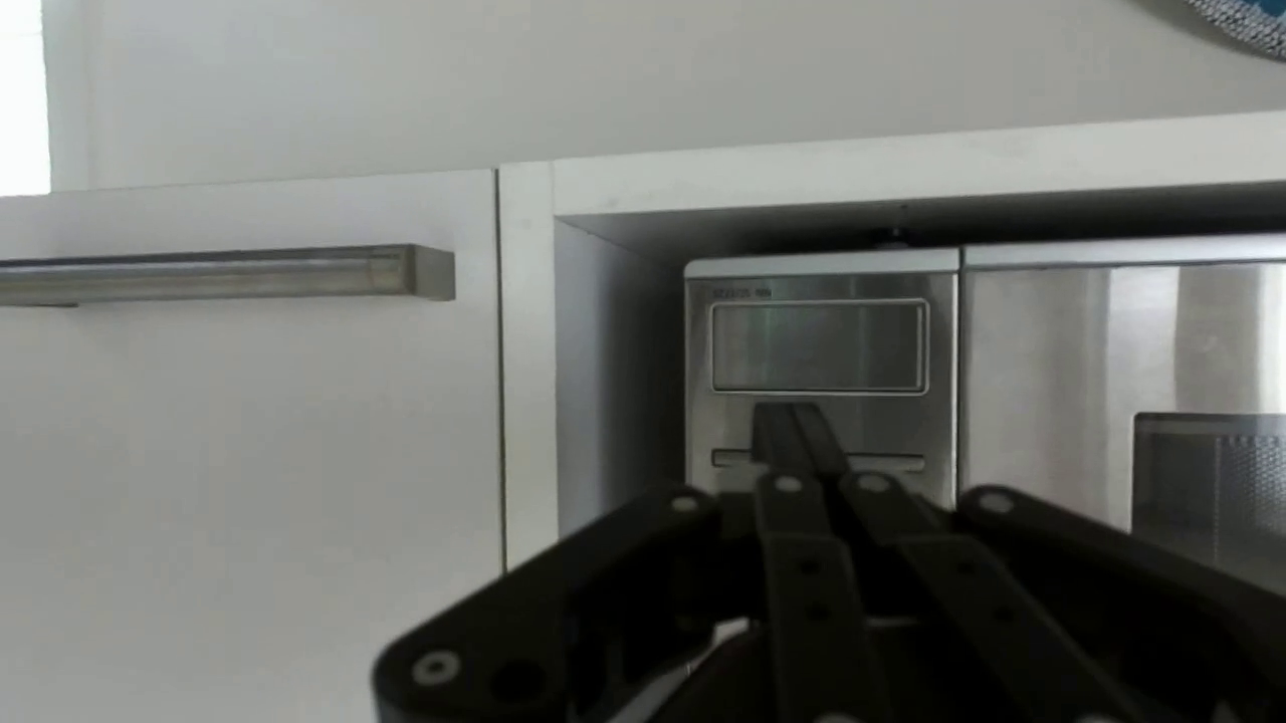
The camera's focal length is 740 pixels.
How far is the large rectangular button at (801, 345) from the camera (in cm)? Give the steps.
True span ≈ 6.9 cm
Edges: (711, 345), (927, 345)
Span in the image = 927 - 711 = 216 px
Depth = focal length · true span / span in the image = 740 · 6.9 / 216 = 23.6 cm
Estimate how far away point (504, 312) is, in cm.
25.0
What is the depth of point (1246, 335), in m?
0.21
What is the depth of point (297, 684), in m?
0.28
